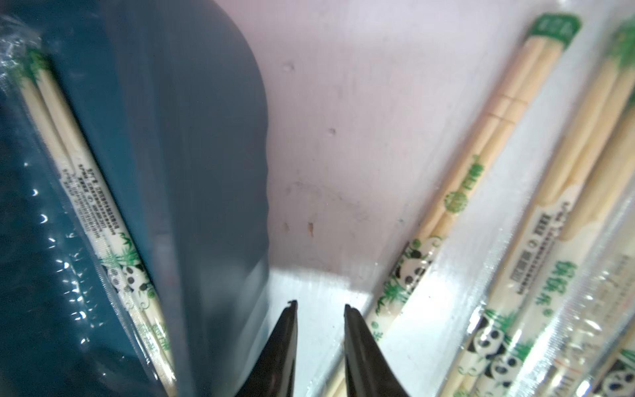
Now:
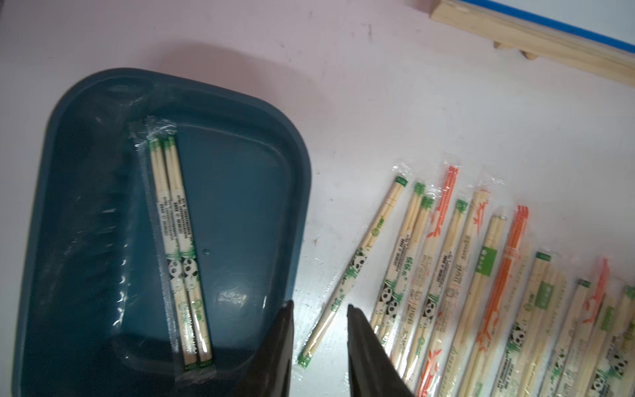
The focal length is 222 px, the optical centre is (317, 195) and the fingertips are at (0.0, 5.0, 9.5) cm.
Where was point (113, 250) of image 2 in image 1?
[33, 254]
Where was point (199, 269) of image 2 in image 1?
[151, 278]
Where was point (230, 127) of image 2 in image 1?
out of view
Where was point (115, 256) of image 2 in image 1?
[41, 261]
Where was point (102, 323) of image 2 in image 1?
[61, 341]
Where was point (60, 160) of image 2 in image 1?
out of view
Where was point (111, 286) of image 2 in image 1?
[54, 298]
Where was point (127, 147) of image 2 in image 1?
out of view
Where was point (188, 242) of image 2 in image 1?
[120, 241]
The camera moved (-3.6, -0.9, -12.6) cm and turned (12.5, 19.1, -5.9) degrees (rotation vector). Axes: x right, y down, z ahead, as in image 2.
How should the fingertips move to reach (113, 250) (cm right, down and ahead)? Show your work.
Match in image 1: (33, 254)
Lens distortion: small
Corrected for the turn = (33, 254) rotated by (-12.5, -19.1, 5.9) degrees = (-432, 330)
Disparity in x = -432 − 113 = -545 px
Pixels from centre = -432 − 317 = -749 px
Depth = (focal length × move right − pixels from centre × move ahead) / disparity = (222 × (-3.6) − (-749) × (-12.6)) / (-545) = (-799.2 − 9437.4) / (-545) = -10236.6 / (-545) = 18.8 cm
Right of the camera ≈ -17.3 cm
Down from the camera ≈ 4.4 cm
Offset = (right, down, depth) − fingertips = (-17.3, 4.4, 18.8) − (0.0, 5.0, 9.5) = (-17.3, -0.6, 9.3) cm
Would closing now pinch that exact spot? no
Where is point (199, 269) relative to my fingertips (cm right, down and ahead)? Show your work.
Match in image 1: (151, 278)
Lens distortion: small
Corrected for the turn = (151, 278) rotated by (-12.5, -19.1, 5.9) degrees = (-75, 363)
Disparity in x = -75 − 199 = -274 px
Pixels from centre = -75 − 317 = -392 px
Depth = (focal length × move right − pixels from centre × move ahead) / disparity = (222 × (-3.6) − (-392) × (-12.6)) / (-274) = (-799.2 − 4939.2) / (-274) = -5738.4 / (-274) = 20.9 cm
Right of the camera ≈ -11.1 cm
Down from the camera ≈ 6.5 cm
Offset = (right, down, depth) − fingertips = (-11.1, 6.5, 20.9) − (0.0, 5.0, 9.5) = (-11.1, 1.5, 11.4) cm
Would closing now pinch that exact spot? no
